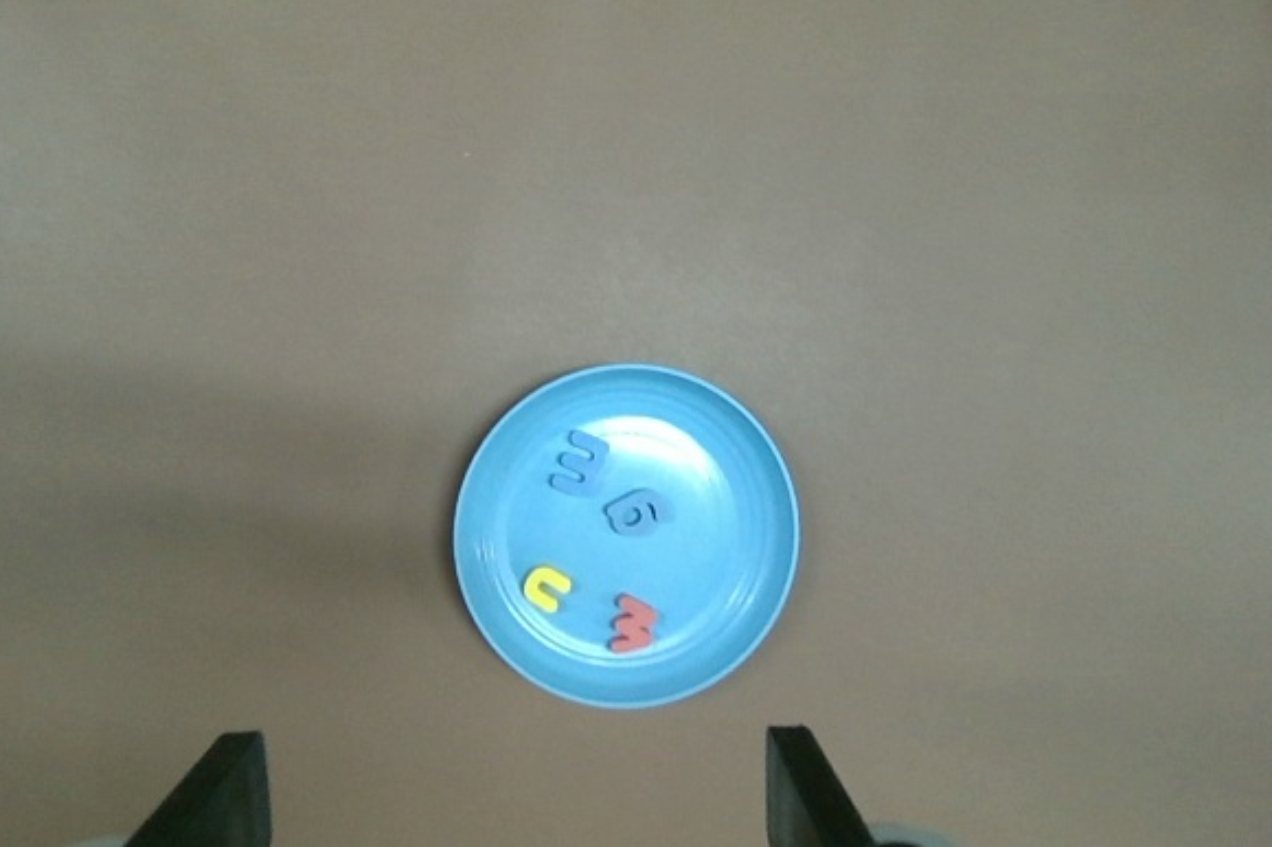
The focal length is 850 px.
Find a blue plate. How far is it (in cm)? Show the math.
Pixel: (626, 525)
Edge pixels: (455, 536), (799, 536)
Apparent size = 799 − 455 = 344 px
Physical size ≈ 19.7 cm
Distance = focal length × physical size / apparent size = 850 × 19.7 / 344 = 48.7 cm
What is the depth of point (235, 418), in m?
0.485
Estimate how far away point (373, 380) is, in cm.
48.9
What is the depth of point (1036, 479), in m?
0.520
